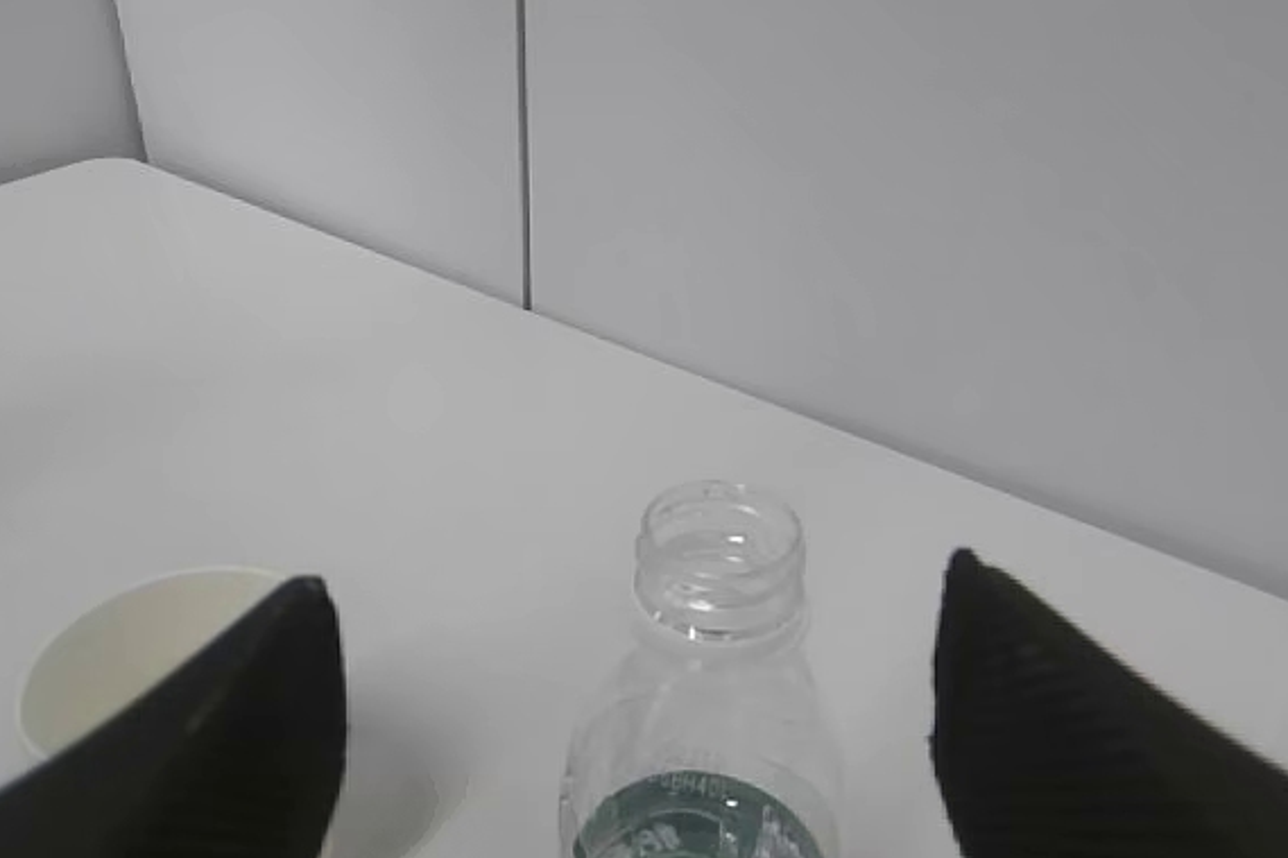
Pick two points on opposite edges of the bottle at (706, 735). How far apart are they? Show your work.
Actual span ≈ 5.1 cm
Opposite edges: (576, 735), (829, 735)
Apparent span = 829 − 576 = 253 px
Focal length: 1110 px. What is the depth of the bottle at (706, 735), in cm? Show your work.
Distance = focal length × actual span / apparent span = 1110 × 5.1 / 253 = 22.4 cm
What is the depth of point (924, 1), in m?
0.44
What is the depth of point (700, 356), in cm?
59.0
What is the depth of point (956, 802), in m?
0.11
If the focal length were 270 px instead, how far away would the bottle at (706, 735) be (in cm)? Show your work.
Distance = focal length × actual span / apparent span = 270 × 5.1 / 253 = 5.4 cm
